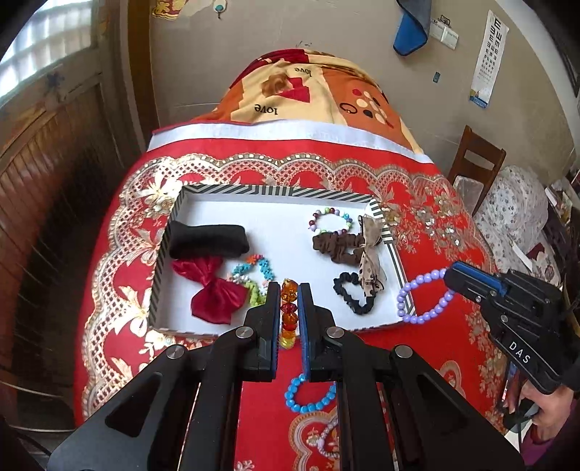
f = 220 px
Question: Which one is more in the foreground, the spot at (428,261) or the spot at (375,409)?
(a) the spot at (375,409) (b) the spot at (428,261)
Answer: a

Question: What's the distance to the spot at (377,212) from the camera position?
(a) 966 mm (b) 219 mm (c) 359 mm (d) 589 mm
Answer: c

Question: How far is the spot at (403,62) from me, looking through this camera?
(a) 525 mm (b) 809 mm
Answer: a

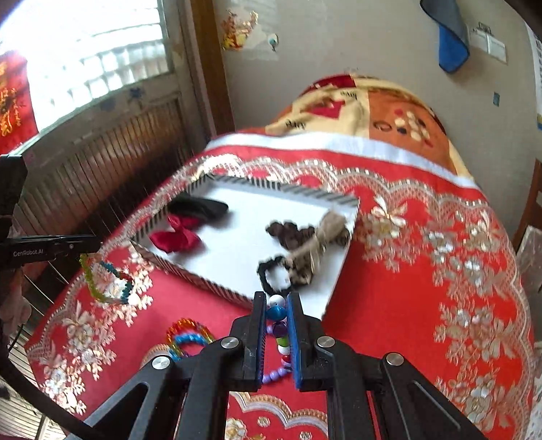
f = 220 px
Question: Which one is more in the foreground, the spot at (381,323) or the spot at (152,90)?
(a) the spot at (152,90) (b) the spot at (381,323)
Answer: b

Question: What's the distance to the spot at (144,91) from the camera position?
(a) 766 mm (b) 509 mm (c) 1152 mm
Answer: b

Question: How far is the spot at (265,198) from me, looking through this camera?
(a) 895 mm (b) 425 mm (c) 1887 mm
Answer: b

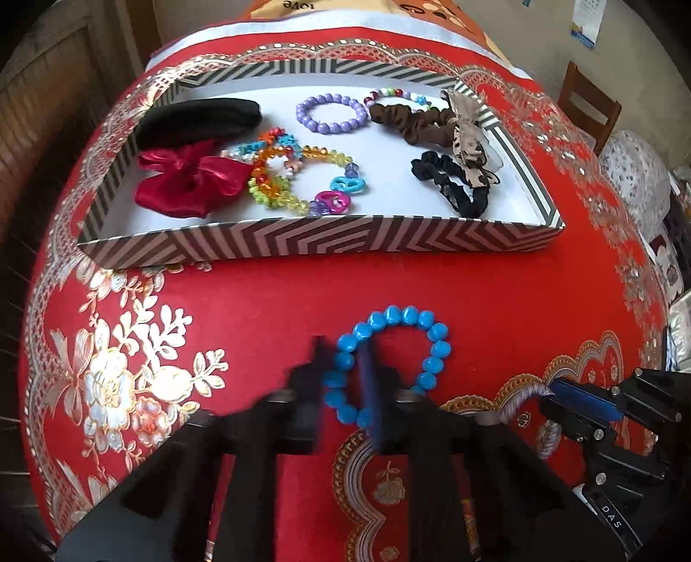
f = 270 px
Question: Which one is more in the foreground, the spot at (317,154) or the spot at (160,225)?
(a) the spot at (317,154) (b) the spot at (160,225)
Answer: b

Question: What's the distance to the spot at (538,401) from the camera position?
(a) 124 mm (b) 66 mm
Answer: a

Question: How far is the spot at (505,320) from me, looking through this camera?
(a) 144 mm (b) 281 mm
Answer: a

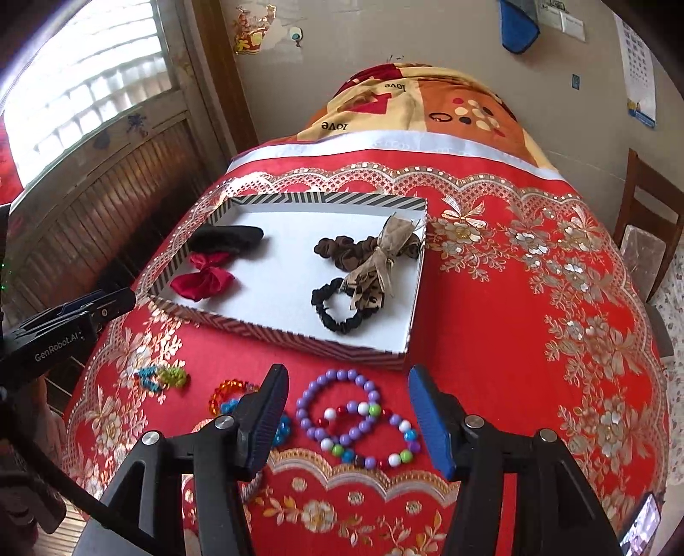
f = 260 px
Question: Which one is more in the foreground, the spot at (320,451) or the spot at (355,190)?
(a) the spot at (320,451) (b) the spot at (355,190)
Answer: a

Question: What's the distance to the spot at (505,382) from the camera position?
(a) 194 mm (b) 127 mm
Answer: a

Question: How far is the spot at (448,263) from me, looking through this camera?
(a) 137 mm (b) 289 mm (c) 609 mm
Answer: b

